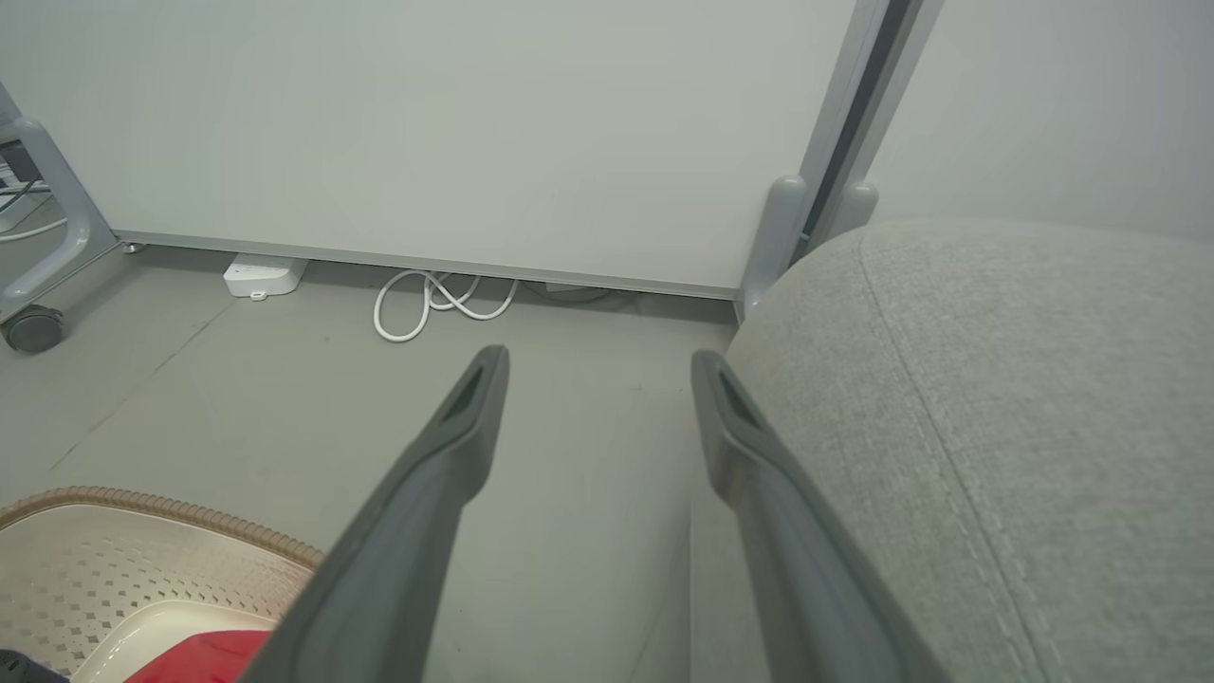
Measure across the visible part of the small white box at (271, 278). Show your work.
Physical size: about 10.3 cm
Endpoints: (223, 275), (298, 281)
Size in pixels = sqrt((298 - 223)^2 + (281 - 275)^2) = 75 px
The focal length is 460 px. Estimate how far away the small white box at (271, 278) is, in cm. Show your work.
Distance from the camera = focal length * physical size / size in pixels = 460 * 10.3 / 75 = 63.2 cm
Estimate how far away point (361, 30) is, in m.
0.451
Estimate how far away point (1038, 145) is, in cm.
45.8
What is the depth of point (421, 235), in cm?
61.2
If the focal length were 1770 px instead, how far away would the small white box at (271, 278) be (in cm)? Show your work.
Distance from the camera = focal length * physical size / size in pixels = 1770 * 10.3 / 75 = 243.1 cm
